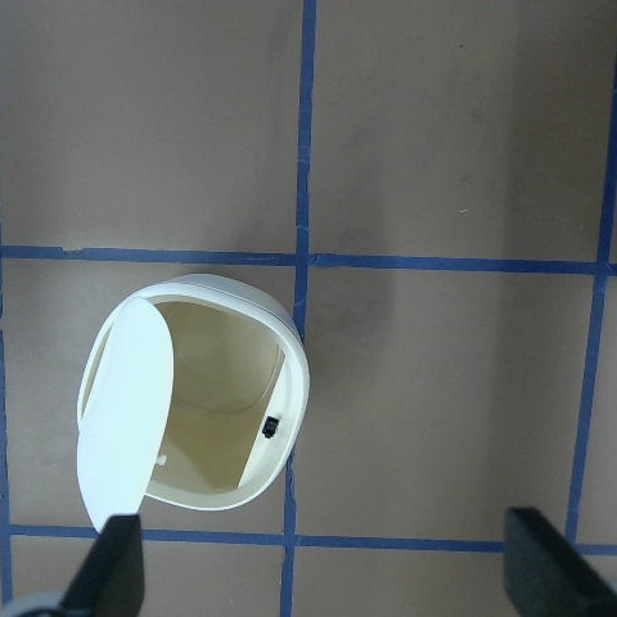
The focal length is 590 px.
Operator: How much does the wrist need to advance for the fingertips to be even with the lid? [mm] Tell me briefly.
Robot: Around 137 millimeters to go.
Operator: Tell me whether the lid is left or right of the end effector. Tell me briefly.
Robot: The answer is left.
